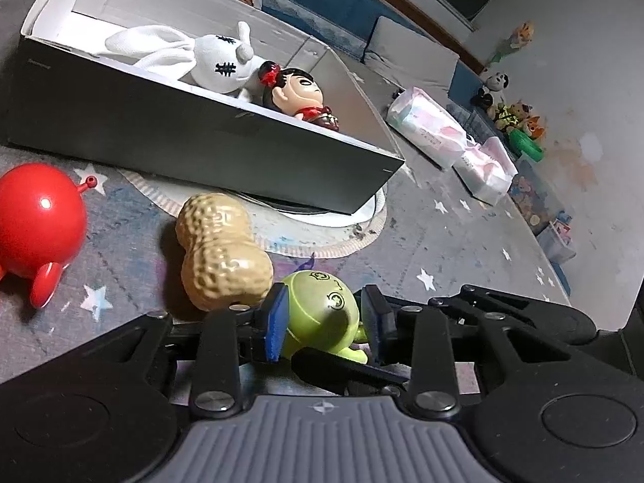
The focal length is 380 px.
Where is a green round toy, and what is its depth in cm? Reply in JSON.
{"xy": [320, 314], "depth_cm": 16.1}
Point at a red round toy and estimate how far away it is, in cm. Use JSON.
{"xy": [30, 230], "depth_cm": 11.0}
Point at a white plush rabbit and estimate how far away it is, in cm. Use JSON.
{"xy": [206, 57], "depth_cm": 27.9}
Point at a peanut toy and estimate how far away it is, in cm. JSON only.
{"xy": [221, 251], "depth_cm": 16.8}
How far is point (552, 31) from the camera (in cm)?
217.0
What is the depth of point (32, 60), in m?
0.13
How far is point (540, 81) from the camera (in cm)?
221.7
